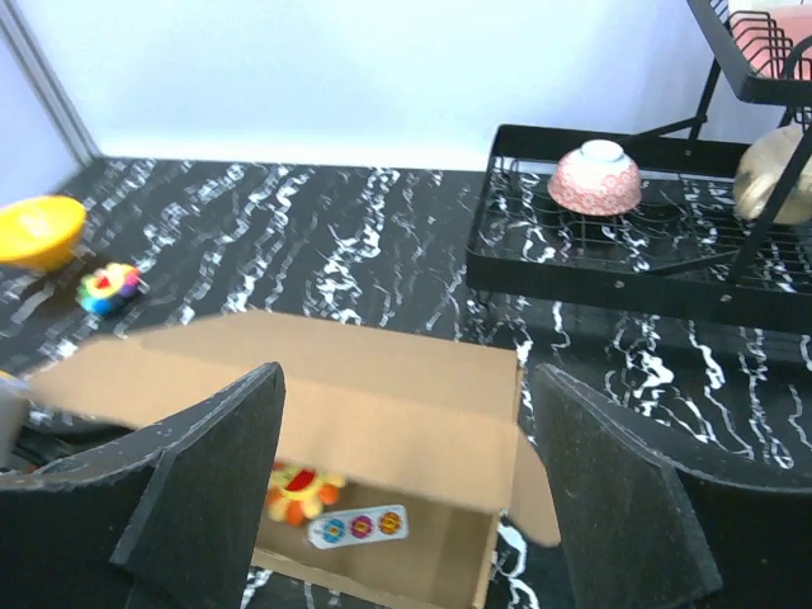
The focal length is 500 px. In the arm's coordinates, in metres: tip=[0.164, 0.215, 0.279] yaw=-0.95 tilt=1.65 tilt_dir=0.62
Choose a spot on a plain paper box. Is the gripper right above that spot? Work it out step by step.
Plain paper box: at (376, 432)
Going straight down, the gripper lands at: (426, 491)
Offset right in the image ≈ -0.023 m
Offset up in the image ≈ 0.031 m
Image right, in the arm's axes = (cos(yaw), sin(yaw)) = (cos(-0.95), sin(-0.95)) = (0.582, -0.813)
Image up, in the arm's axes = (-sin(yaw), cos(yaw)) = (0.813, 0.582)
Move = offset right × image right + offset up × image up = -0.023 × (0.582, -0.813) + 0.031 × (0.813, 0.582) = (0.012, 0.037) m
Goal = tip + move = (0.164, 0.215) + (0.012, 0.037) = (0.176, 0.252) m
Length of the move = √(0.012² + 0.037²) = 0.039 m
Lined up (within 0.02 m)? 0.039 ≥ 0.02, so no
